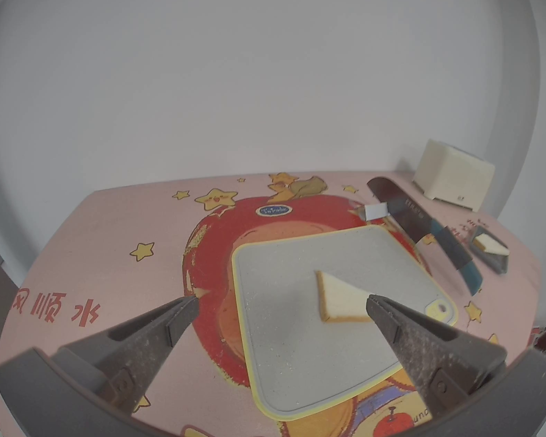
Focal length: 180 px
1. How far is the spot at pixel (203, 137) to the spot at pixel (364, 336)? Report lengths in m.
0.450
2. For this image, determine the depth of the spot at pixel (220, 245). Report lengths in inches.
9.8
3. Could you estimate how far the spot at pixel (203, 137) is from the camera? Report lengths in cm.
37.6
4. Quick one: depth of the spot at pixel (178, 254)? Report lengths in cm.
22.8
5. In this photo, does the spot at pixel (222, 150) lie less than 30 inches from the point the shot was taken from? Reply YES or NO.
YES
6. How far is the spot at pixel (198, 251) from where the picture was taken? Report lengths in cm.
23.5
